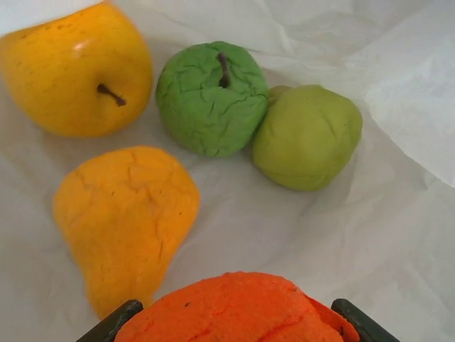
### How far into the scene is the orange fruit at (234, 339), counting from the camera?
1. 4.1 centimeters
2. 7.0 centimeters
2.

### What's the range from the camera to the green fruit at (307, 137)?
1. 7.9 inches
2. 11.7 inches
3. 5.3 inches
1.

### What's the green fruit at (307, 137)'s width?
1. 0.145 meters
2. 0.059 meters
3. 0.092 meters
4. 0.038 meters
2.

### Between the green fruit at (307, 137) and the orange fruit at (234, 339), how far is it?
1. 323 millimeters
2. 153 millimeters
2.

